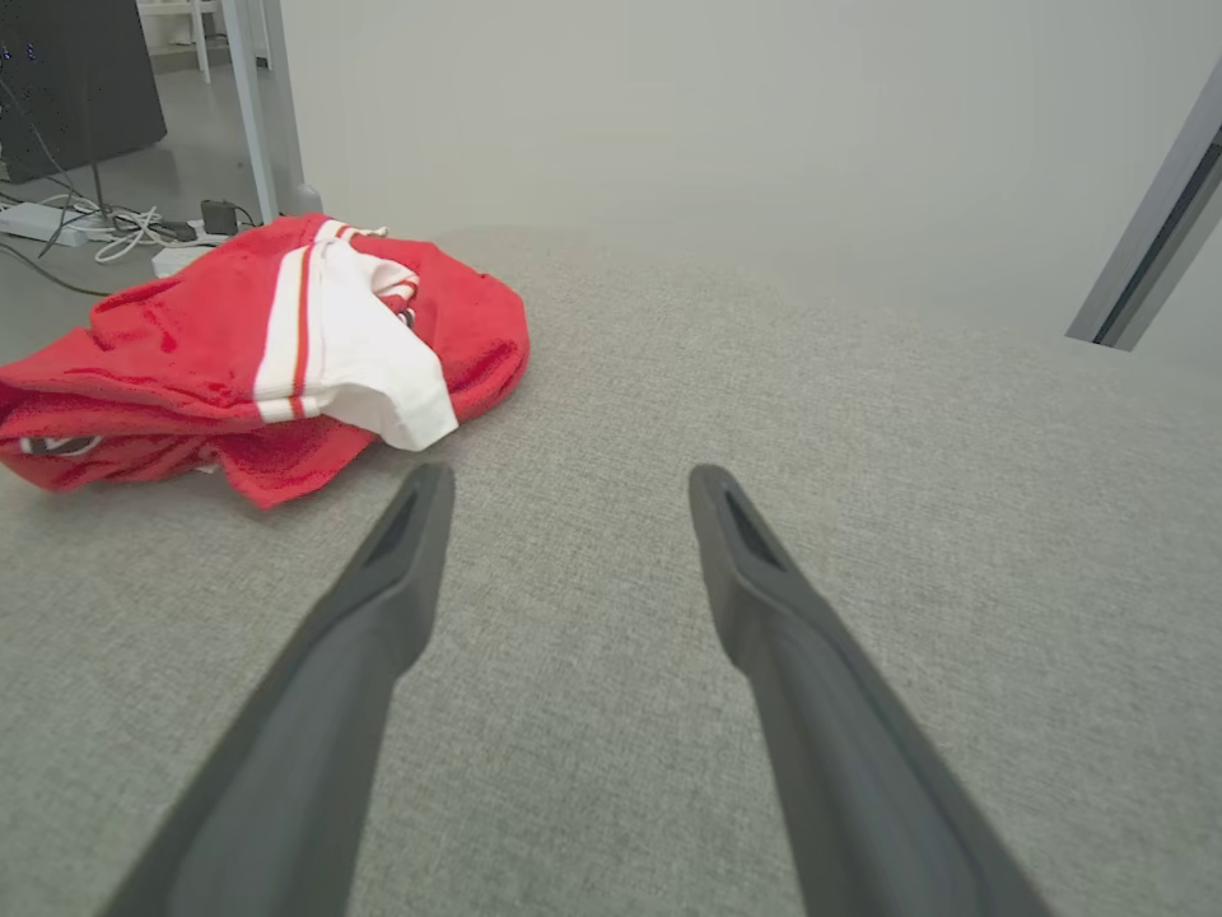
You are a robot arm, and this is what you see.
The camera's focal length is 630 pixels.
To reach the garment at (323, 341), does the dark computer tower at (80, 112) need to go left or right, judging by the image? right
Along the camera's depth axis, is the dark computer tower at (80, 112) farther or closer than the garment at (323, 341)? farther
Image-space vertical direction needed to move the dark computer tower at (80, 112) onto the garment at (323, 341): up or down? down
